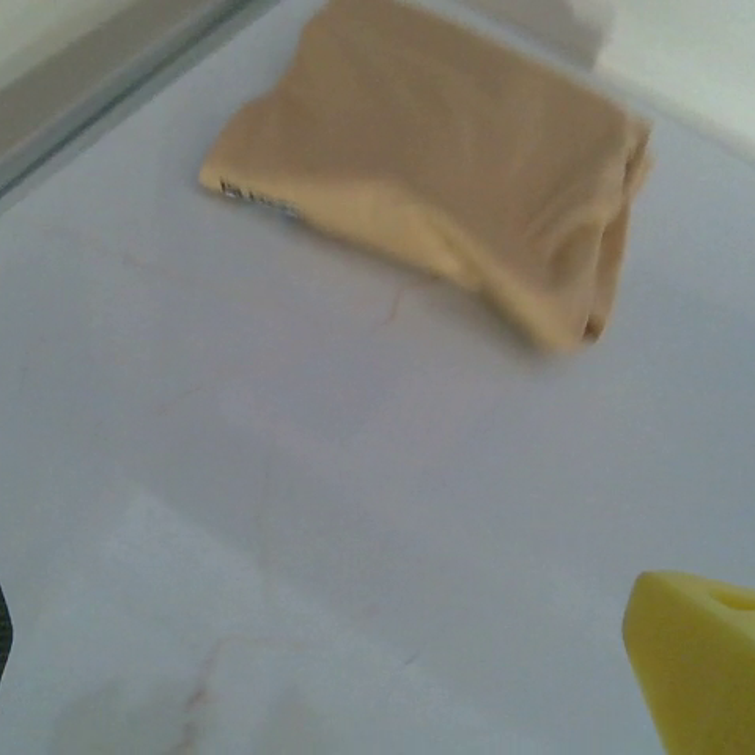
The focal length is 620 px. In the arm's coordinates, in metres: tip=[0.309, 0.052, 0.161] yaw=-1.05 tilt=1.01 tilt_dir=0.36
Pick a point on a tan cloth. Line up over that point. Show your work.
Tan cloth: at (417, 140)
Where the gripper would land: (217, 686)
Gap right in the picture ≈ 0.082 m
Gap up in the picture ≈ 0.249 m
Picture right, in the arm's axes = (cos(yaw), sin(yaw)) = (cos(-1.05), sin(-1.05)) = (0.498, -0.867)
Picture up, in the arm's axes = (-sin(yaw), cos(yaw)) = (0.867, 0.498)
Move = gap right × picture right + gap up × picture up = 0.082 × (0.498, -0.867) + 0.249 × (0.867, 0.498) = (0.257, 0.053) m
Goal = tip + move = (0.309, 0.052) + (0.257, 0.053) = (0.566, 0.105) m
Distance to move = √(0.257² + 0.053²) = 0.262 m
Lined up before the move (within 0.02 m)? 0.262 ≥ 0.02, so no
